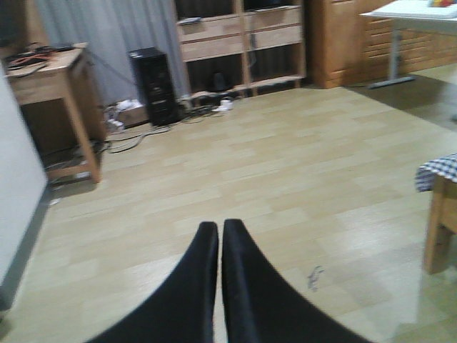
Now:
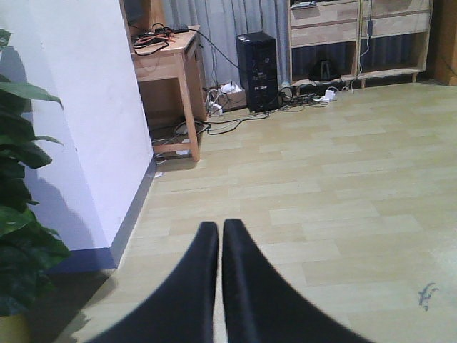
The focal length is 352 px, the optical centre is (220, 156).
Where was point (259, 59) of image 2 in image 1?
[153, 74]
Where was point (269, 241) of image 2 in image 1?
[174, 253]
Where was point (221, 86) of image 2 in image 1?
[119, 103]
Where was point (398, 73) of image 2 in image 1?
[284, 81]
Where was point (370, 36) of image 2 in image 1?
[255, 48]
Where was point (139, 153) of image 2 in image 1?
[27, 181]
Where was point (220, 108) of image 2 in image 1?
[121, 125]
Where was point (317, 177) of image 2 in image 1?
[218, 184]
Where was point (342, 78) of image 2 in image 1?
[236, 88]
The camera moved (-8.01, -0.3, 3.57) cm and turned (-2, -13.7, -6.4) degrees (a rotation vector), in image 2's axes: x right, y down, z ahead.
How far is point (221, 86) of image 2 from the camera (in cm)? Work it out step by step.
Match in image 1: (119, 103)
Lens distortion: small
Corrected for the turn = (119, 103) rotated by (2, 13.7, 6.4) degrees = (212, 86)
Shift in x = 212 - 221 = -9 px, too small to triangulate
Depth by eye ~ 323.0 cm
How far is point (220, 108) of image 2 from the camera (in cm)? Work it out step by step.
Match in image 1: (121, 125)
Lens distortion: small
Corrected for the turn = (121, 125) rotated by (2, 13.7, 6.4) degrees = (212, 108)
Shift in x = 212 - 220 = -8 px, too small to triangulate
Depth by eye ~ 307.4 cm
